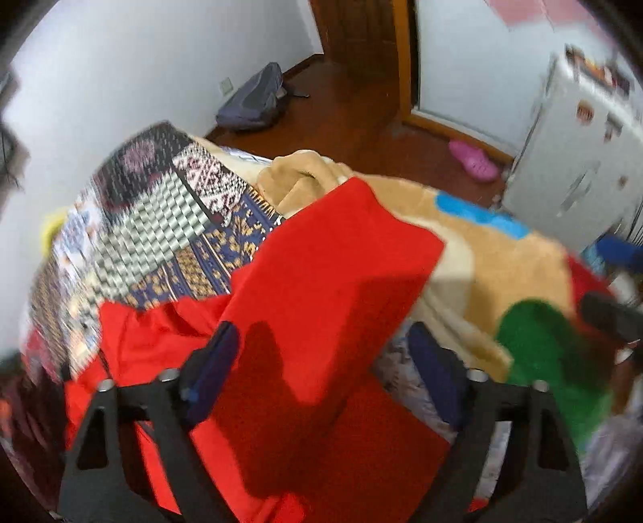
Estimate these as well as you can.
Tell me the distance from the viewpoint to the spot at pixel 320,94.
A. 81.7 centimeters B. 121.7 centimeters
B
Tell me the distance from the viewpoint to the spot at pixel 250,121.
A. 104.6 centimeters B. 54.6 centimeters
A
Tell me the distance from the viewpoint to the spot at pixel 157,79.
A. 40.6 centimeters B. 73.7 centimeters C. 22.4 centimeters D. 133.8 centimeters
B
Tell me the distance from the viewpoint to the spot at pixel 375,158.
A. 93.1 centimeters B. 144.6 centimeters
A
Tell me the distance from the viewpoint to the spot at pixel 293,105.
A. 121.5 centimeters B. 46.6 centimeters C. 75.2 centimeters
A
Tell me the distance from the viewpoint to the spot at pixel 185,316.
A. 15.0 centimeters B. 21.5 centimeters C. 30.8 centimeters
B
